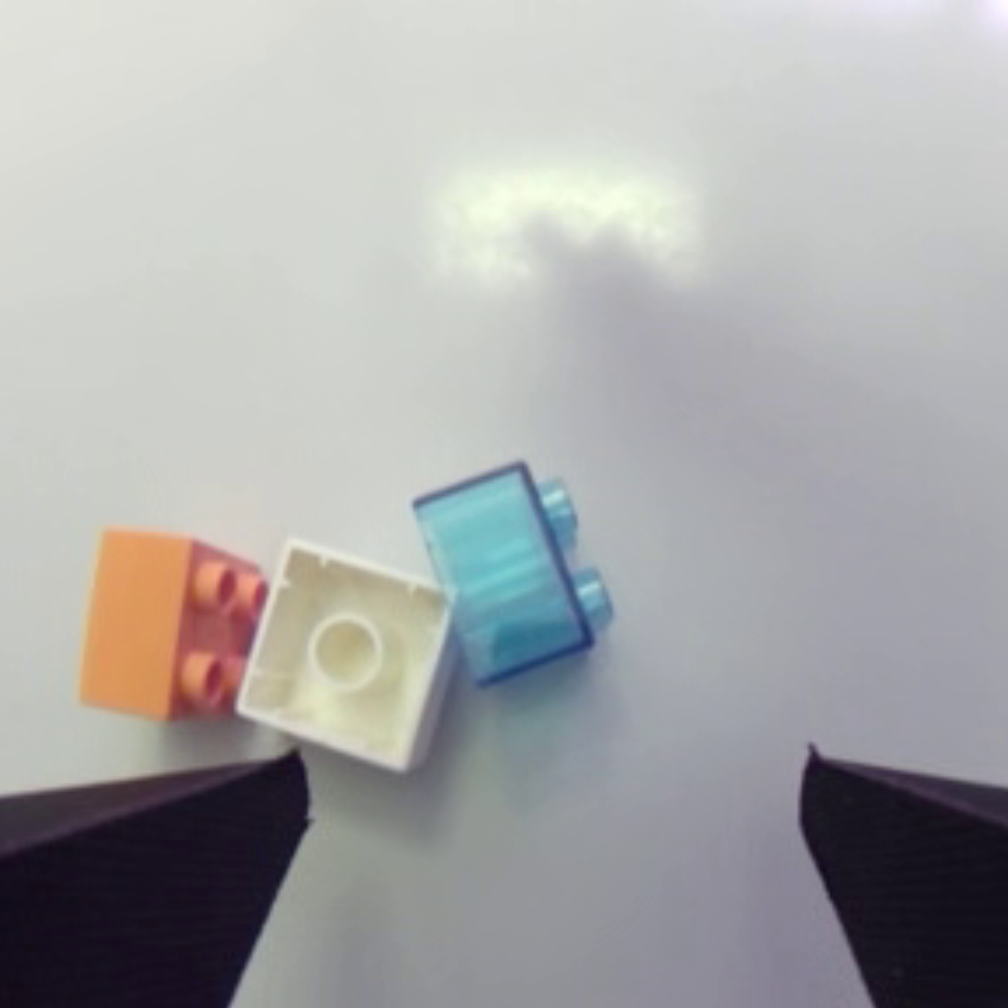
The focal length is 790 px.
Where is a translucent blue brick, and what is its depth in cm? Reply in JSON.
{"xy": [533, 610], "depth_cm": 12.1}
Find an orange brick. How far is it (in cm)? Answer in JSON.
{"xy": [176, 607], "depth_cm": 12.2}
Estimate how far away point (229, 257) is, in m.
0.164
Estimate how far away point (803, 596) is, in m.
0.150
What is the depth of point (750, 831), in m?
0.143
